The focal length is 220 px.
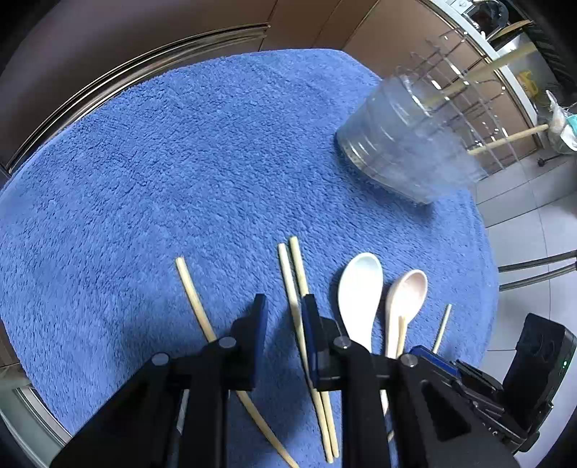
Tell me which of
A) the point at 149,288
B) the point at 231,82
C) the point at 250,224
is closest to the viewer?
the point at 149,288

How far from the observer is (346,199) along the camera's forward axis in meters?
0.184

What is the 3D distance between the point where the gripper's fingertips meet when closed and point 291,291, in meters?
0.016

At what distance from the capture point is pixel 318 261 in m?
0.160

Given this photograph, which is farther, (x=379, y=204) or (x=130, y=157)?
(x=379, y=204)

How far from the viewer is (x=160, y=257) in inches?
4.82

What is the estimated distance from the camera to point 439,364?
0.122 m

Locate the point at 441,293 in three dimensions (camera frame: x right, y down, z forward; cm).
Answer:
(18.3, 6.1, 20.7)

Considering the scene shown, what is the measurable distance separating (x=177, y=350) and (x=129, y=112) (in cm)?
19.5

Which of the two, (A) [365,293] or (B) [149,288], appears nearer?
(B) [149,288]

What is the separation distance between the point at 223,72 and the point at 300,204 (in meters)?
0.169

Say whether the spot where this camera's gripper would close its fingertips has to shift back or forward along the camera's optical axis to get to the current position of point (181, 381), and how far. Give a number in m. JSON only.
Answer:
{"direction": "back", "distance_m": 0.066}

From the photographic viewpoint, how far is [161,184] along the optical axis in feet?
0.434

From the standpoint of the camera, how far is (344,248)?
0.561ft

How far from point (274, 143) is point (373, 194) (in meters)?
0.105

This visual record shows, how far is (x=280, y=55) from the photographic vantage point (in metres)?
0.217

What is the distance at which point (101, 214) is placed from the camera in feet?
0.365

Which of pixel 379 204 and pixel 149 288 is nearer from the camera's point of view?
pixel 149 288

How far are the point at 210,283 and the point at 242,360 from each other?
6.7 cm

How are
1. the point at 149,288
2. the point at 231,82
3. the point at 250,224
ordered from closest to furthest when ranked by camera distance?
the point at 149,288 < the point at 250,224 < the point at 231,82

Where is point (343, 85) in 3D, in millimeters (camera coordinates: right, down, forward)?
(79, -214, 239)

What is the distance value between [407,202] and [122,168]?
272 millimetres

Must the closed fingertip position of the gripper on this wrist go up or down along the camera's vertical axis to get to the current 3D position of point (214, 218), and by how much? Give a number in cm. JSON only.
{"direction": "up", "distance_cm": 5.0}

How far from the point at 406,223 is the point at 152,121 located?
26.1 cm

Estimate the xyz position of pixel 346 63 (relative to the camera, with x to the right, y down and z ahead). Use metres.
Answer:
(0.102, -0.299, 0.269)

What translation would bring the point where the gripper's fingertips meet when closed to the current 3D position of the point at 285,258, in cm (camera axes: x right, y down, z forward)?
(0.0, -2.3, 1.9)

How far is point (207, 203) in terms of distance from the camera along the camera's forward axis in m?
0.141
